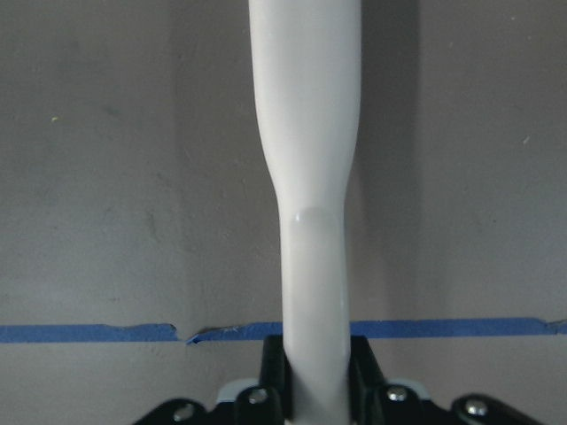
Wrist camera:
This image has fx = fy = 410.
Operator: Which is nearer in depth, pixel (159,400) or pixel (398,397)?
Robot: pixel (398,397)
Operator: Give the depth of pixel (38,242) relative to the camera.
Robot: 21.1 centimetres
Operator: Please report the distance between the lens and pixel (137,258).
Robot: 21.1 centimetres
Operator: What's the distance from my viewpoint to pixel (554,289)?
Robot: 20.9 centimetres
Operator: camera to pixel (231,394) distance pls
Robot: 20.7 centimetres
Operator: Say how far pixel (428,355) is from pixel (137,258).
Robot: 16.0 centimetres
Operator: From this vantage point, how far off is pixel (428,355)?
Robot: 21.6 centimetres
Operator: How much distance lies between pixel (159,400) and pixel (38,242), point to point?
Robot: 10.6 centimetres
